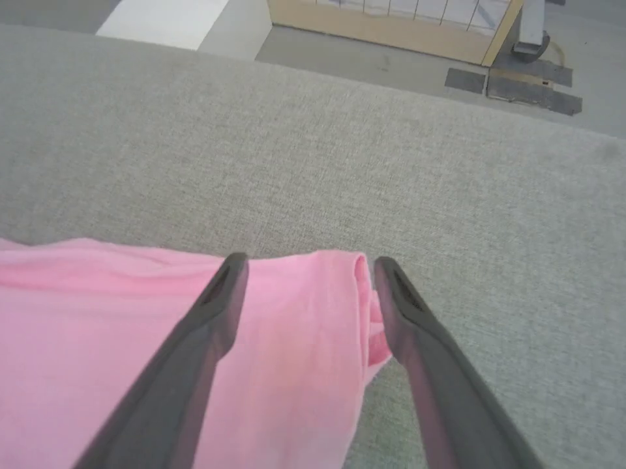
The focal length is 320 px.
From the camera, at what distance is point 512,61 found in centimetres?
54.6

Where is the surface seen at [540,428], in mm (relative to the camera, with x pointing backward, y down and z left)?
(-129, 77, -91)

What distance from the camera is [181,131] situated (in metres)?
0.195

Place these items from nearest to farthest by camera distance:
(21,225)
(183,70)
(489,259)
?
(489,259) → (21,225) → (183,70)

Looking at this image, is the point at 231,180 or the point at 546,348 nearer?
the point at 546,348

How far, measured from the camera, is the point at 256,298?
0.151 meters

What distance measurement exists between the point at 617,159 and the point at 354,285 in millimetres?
161

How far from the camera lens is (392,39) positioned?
0.566 metres

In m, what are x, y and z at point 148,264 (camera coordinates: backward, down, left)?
(-0.159, 0.015, 0.083)

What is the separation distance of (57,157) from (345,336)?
0.208m

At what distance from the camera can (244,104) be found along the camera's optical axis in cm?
20.2

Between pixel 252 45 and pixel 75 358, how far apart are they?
0.610m

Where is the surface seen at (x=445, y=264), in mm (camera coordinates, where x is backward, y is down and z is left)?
(-155, 14, -62)

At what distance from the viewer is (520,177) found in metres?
0.172

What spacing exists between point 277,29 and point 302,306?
2.111 feet

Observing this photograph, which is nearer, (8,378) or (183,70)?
(8,378)

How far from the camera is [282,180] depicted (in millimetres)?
177

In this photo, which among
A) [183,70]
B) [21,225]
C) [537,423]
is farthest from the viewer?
[183,70]

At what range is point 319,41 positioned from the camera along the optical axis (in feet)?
2.065

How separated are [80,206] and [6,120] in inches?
4.41

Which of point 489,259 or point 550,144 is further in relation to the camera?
point 550,144

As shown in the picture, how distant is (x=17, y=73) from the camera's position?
0.771 ft

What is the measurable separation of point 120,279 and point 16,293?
2.16 inches
